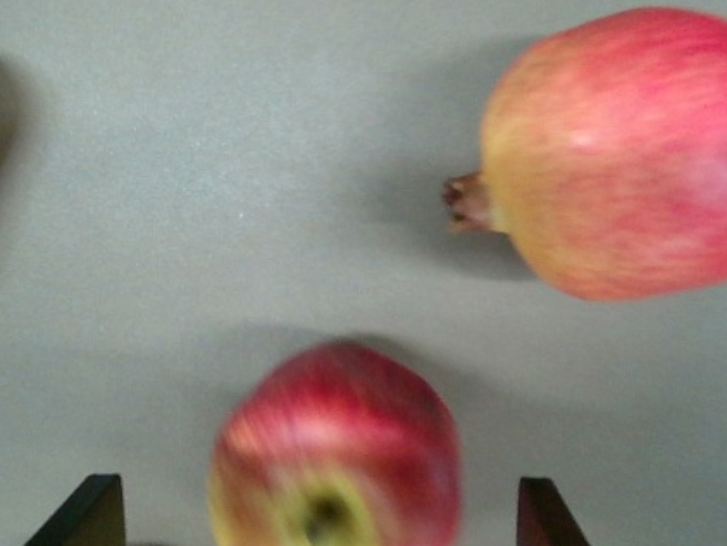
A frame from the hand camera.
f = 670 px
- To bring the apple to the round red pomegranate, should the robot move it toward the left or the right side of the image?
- Right.
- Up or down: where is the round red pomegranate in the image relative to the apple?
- Up.
